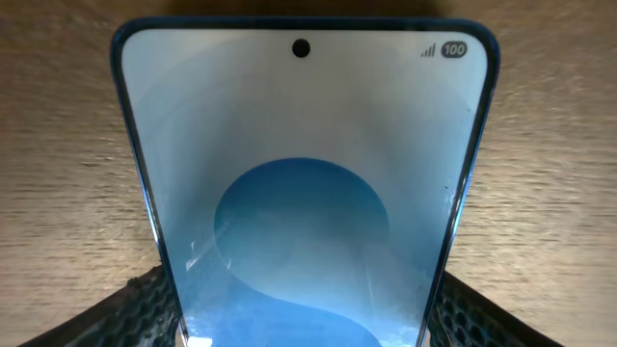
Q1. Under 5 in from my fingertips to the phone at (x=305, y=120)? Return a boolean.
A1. True

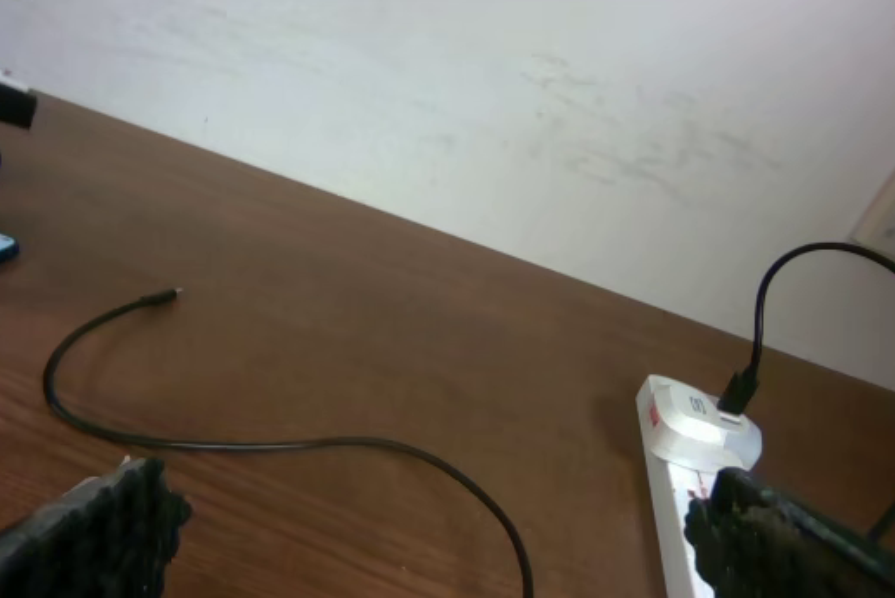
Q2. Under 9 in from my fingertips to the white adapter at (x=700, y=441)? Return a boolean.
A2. False

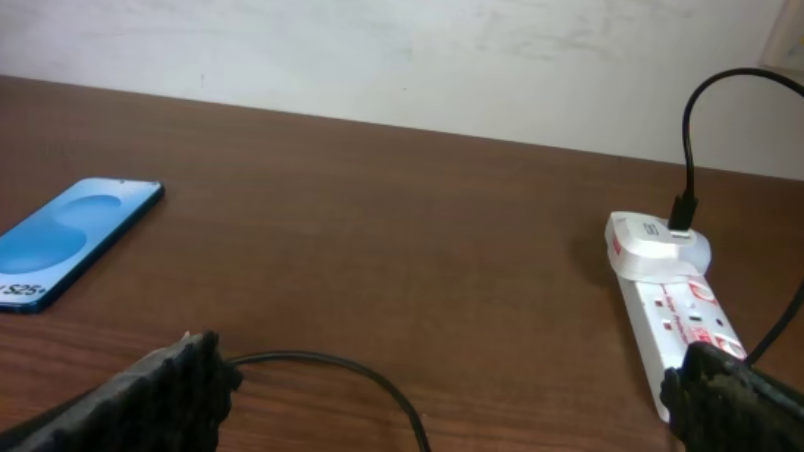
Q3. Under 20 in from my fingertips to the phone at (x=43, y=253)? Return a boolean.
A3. True

